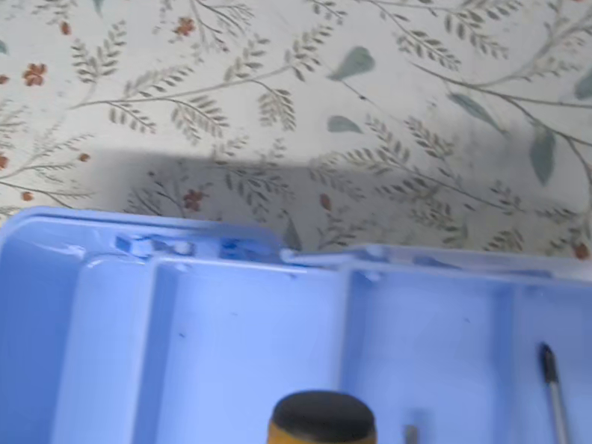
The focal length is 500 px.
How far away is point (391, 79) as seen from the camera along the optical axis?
0.330 meters

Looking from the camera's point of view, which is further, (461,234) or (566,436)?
(461,234)

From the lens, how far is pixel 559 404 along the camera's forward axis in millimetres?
172

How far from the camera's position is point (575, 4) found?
1.069 ft

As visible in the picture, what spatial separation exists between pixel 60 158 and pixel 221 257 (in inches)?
7.36

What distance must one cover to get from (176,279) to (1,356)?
107 mm

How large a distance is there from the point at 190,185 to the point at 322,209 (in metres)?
0.086

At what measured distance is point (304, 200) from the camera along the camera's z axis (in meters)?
0.319

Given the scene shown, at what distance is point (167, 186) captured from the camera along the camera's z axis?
33.2cm

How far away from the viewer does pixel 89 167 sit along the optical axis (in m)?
0.342

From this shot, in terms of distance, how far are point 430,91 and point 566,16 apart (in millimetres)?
98

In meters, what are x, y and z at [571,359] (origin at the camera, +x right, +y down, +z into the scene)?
(0.101, 0.048, 0.177)

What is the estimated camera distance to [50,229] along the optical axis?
0.263m

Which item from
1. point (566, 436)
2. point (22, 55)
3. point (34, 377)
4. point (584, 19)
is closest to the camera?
point (566, 436)

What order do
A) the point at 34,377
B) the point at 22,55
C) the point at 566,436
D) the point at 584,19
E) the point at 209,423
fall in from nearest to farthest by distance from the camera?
1. the point at 566,436
2. the point at 209,423
3. the point at 34,377
4. the point at 584,19
5. the point at 22,55

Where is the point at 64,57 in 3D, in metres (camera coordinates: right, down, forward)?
(-0.158, -0.104, 0.364)

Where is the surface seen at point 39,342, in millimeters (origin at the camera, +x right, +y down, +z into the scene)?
(-144, 65, 287)

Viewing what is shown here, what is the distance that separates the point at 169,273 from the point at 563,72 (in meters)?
0.265

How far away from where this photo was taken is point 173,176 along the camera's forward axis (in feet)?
1.094

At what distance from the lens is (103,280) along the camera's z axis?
12.55 inches

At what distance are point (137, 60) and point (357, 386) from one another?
0.878ft

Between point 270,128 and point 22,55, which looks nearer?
point 270,128

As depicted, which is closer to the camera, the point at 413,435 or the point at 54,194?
the point at 413,435
